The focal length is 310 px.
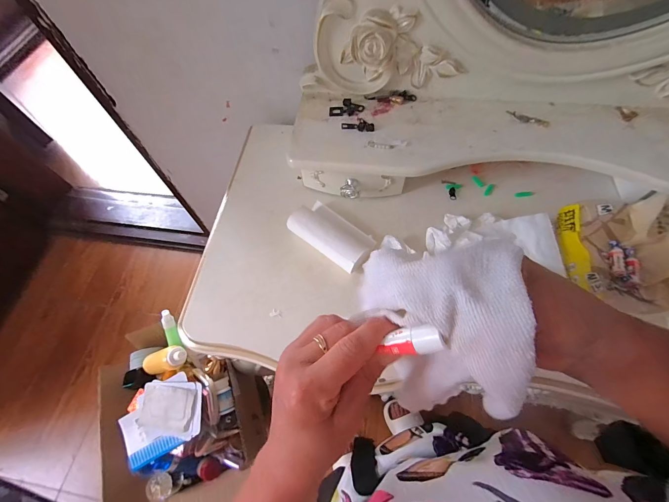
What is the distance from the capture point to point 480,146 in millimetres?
449

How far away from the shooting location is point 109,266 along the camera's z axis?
1.46 m

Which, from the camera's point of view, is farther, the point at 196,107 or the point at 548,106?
the point at 196,107

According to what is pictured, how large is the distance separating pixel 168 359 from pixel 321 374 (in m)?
0.53

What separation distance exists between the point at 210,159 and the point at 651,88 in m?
0.87

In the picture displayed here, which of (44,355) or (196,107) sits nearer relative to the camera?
(196,107)

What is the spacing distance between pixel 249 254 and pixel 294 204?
118mm

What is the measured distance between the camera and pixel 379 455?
1.287 ft

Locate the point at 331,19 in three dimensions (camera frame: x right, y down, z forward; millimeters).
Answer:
(-4, -315, 415)

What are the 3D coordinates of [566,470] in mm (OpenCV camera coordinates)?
(139, 131, 183)

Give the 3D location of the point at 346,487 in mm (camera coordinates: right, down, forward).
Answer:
(14, 277, 358)

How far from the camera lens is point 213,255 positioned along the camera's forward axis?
1.649ft

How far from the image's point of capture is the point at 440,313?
0.563 ft

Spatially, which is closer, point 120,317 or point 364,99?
point 364,99

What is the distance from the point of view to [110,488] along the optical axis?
603 mm

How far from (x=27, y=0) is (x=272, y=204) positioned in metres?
0.56

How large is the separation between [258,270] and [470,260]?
0.37 m

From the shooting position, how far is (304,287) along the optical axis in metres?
0.47

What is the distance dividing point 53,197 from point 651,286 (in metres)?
2.28

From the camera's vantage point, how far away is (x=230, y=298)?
18.38 inches

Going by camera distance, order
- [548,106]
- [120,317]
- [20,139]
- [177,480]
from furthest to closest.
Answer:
[20,139]
[120,317]
[177,480]
[548,106]

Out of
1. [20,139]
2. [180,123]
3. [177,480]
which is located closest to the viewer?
[177,480]

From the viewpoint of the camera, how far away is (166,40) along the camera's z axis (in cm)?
58.2
